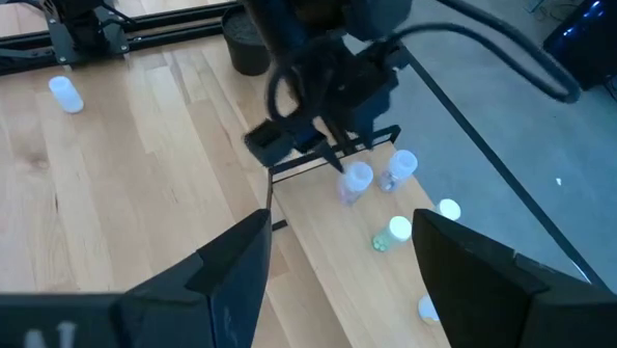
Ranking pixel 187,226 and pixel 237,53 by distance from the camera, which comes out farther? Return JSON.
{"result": "pixel 237,53"}
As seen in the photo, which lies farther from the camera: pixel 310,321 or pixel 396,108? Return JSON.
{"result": "pixel 396,108"}
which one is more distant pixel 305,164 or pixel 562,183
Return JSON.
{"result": "pixel 562,183"}
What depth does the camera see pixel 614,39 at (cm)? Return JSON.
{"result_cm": 210.8}
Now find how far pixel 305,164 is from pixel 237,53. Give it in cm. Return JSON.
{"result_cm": 32.0}
